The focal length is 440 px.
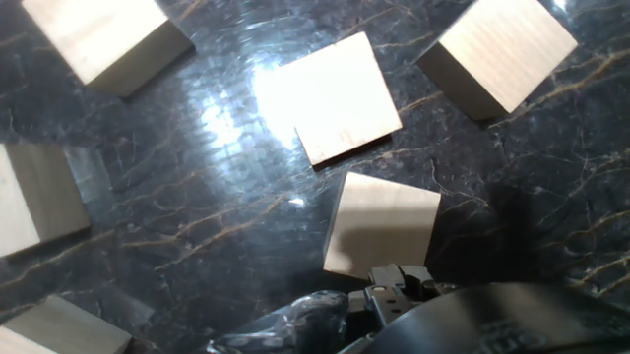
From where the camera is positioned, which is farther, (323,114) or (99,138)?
(99,138)

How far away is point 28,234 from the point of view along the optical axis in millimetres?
256

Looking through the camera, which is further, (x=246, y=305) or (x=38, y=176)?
(x=246, y=305)

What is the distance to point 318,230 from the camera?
0.32 m

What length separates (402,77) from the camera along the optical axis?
31.7 centimetres

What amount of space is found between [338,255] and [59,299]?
0.667 ft

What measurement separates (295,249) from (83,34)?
18.8cm

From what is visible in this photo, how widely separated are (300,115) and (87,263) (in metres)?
0.19

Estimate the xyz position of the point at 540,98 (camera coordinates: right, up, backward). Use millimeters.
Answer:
(157, 58, -321)

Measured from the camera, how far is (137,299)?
1.041ft

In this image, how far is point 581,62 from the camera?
1.053ft

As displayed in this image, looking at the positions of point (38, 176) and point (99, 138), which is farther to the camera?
point (99, 138)

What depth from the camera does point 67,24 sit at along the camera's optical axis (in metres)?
0.25

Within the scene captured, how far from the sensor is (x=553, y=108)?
32.2 centimetres

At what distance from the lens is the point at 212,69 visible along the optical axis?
0.31m

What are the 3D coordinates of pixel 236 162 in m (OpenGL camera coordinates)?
(-0.060, 0.012, -0.316)

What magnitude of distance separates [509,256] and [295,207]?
159 mm

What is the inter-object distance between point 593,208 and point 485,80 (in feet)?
0.47

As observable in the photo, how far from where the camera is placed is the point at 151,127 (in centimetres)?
31.3

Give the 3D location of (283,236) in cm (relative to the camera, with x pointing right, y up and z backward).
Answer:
(-2.8, -4.1, -31.9)

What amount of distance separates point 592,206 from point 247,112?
0.26 metres
